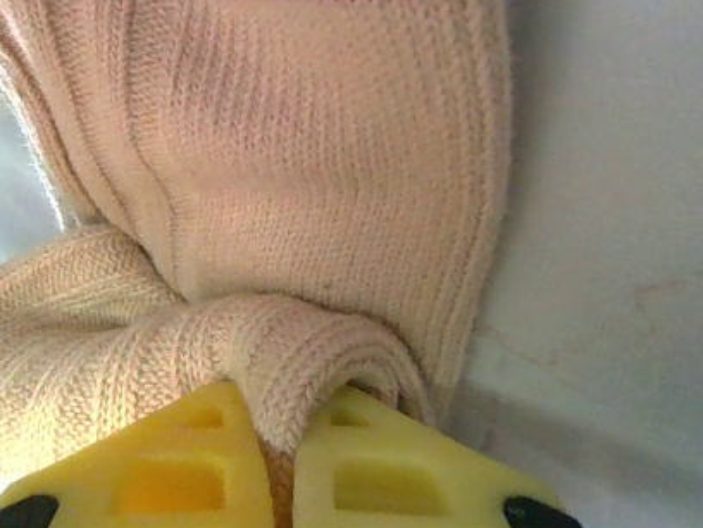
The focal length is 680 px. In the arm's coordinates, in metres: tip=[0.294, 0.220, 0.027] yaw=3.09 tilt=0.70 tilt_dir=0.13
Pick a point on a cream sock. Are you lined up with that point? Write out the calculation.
Cream sock: pixel (242, 161)
Where the gripper would land if it went straight down: (352, 349)
Error right in the picture ≈ -0.012 m
Error up in the picture ≈ 0.034 m
Picture right, in the arm's axes = (cos(yaw), sin(yaw)) = (cos(3.09), sin(3.09)) = (-0.999, 0.052)
Picture up, in the arm's axes = (-sin(yaw), cos(yaw)) = (-0.052, -0.999)
Move = error right × picture right + error up × picture up = -0.012 × (-0.999, 0.052) + 0.034 × (-0.052, -0.999) = (0.010, -0.035) m
New position = tip + move = (0.294, 0.220) + (0.010, -0.035) = (0.304, 0.185) m
Distance to move = √(0.010² + (-0.035)²) = 0.036 m
Lined up (within 0.02 m)? 0.036 ≥ 0.02, so no
